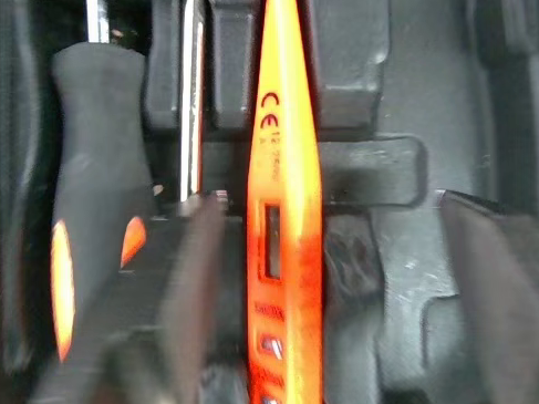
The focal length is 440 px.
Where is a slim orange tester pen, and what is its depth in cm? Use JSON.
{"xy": [286, 226], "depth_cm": 9.6}
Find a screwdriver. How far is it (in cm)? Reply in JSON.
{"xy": [96, 193], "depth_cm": 9.4}
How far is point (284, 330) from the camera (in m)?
0.095
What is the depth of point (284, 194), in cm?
9.6
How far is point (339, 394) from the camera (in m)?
0.101
